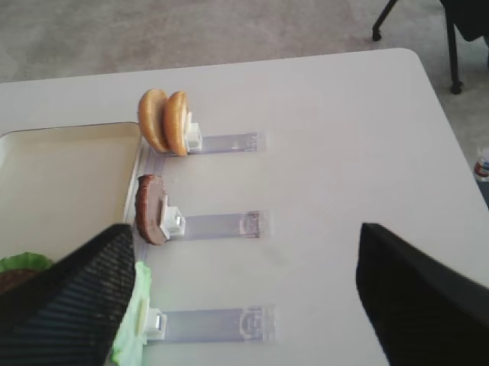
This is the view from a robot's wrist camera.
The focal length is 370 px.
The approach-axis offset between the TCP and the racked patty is 28 cm.
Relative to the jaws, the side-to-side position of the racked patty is 11 cm left.
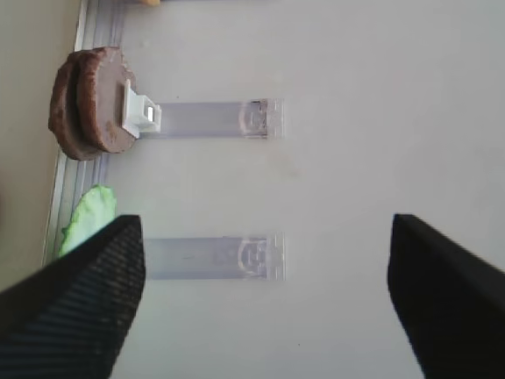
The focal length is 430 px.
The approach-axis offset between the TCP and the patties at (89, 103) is 20 cm.
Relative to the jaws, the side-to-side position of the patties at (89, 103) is 13 cm left.
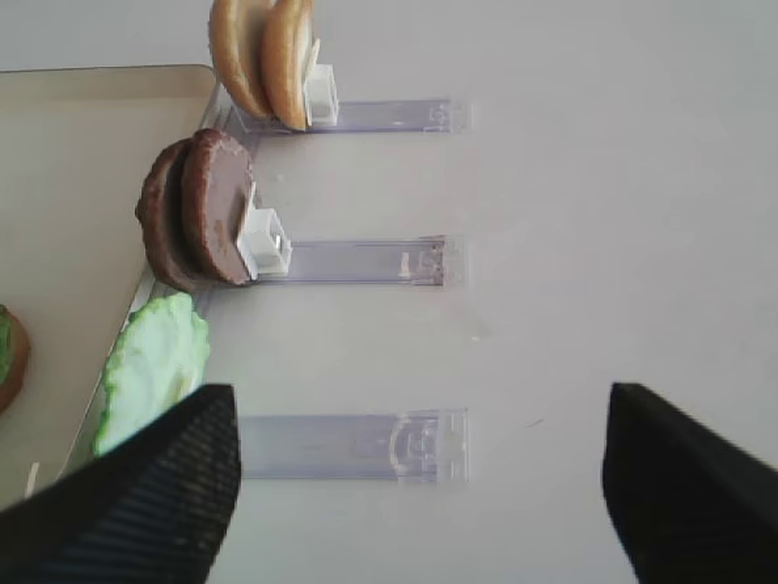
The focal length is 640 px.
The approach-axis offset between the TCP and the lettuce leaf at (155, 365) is 15 cm.
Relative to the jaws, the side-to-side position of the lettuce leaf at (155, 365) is 12 cm left.
